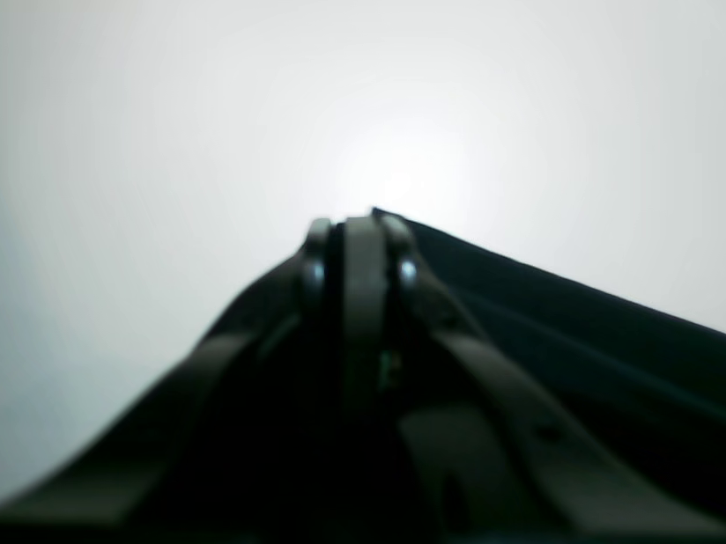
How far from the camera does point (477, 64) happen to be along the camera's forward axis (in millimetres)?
246

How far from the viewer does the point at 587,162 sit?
23.2 centimetres

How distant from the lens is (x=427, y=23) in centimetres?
25.3

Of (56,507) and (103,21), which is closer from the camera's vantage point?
(56,507)

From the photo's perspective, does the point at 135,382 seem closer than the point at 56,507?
No

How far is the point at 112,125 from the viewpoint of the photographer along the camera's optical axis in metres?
0.23

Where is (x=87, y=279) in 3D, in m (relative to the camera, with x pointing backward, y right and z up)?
(-0.206, -0.121, -0.003)

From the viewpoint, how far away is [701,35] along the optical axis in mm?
257

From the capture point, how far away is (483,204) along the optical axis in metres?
0.22

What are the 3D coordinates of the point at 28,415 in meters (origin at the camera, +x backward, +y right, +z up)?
(-0.191, -0.138, -0.059)

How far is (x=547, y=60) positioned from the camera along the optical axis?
24.8 centimetres

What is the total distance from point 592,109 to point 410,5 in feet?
0.35

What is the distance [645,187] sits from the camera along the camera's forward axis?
22.9 centimetres

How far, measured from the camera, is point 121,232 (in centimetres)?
21.3

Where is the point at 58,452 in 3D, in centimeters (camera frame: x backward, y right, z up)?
(-18.8, -12.3, -7.3)

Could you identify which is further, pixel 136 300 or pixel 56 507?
pixel 136 300

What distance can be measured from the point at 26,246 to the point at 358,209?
0.494 feet

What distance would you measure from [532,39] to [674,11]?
81 millimetres

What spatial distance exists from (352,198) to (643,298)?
13.5 centimetres

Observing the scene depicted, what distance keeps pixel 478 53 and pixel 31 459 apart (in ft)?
0.91

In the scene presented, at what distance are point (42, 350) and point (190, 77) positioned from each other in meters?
0.15
